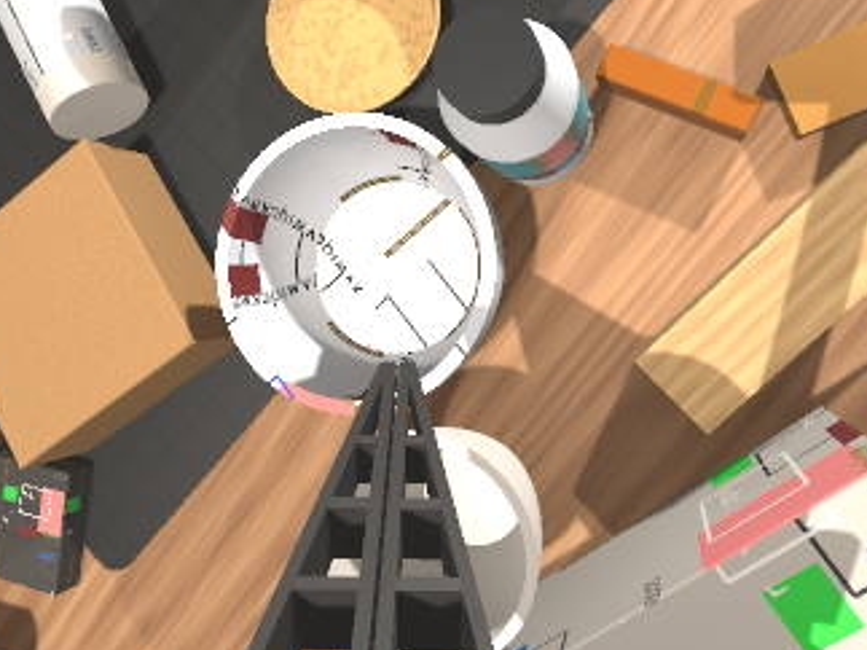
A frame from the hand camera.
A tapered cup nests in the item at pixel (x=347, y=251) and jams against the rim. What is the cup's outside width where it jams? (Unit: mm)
95 mm
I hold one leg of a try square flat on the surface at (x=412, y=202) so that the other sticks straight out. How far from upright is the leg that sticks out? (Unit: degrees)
0°
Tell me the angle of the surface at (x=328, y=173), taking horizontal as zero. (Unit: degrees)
71°
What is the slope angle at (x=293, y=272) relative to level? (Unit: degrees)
65°
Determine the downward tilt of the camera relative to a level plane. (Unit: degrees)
73°
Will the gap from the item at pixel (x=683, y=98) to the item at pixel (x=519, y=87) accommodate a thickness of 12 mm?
no
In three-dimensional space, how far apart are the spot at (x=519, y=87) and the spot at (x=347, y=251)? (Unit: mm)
130 mm
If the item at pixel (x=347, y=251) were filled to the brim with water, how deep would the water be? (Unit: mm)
47 mm
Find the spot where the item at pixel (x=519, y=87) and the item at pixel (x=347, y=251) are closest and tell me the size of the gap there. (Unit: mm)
5 mm
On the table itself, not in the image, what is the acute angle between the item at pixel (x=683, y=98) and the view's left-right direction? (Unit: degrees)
25°
